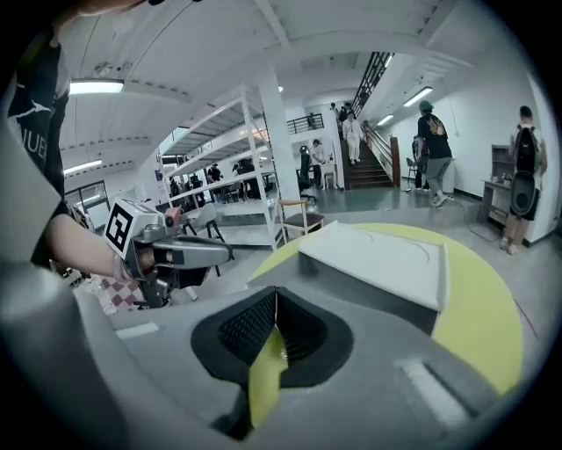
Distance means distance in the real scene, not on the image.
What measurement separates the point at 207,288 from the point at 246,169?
2232 millimetres

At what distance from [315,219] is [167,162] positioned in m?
6.70

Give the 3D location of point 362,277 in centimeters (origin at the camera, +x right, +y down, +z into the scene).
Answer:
(11.0, 7.2, 15.3)

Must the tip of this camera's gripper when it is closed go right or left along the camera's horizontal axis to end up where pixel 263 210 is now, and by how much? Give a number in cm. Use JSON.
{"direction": "left", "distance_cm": 16.7}

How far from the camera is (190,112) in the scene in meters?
1.84

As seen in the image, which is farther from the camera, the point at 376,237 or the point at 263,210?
the point at 263,210

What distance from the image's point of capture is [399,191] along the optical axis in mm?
2314

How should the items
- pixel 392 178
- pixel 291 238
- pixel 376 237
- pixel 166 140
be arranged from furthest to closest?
1. pixel 166 140
2. pixel 392 178
3. pixel 291 238
4. pixel 376 237

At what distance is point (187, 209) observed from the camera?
3.00 meters

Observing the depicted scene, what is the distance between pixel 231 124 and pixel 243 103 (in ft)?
2.33

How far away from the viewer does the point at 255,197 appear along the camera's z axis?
9.258ft

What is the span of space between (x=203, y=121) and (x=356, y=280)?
2.05 m

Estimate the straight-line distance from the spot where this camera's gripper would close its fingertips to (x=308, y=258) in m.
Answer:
0.17

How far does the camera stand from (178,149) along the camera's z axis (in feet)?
6.08

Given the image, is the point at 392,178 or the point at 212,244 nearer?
the point at 212,244

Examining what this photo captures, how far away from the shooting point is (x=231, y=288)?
1.27m

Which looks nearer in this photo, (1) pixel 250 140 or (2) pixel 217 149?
(1) pixel 250 140

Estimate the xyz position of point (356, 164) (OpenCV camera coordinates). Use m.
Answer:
(2.278, -1.737, 3.461)

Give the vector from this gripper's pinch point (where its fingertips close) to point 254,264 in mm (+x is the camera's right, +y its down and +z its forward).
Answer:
(-310, 461, 1506)

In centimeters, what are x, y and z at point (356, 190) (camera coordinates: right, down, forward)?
(191.3, -82.1, 301.1)

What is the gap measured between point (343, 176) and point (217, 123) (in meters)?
2.96

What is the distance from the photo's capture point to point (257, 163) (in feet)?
4.29

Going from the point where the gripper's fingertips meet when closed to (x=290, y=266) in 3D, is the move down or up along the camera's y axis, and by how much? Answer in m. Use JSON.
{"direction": "down", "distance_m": 0.035}

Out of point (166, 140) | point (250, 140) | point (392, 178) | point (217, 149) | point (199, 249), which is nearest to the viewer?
point (199, 249)

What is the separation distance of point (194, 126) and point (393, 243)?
2181 mm

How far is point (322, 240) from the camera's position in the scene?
25.8 cm

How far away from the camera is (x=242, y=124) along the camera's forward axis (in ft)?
5.75
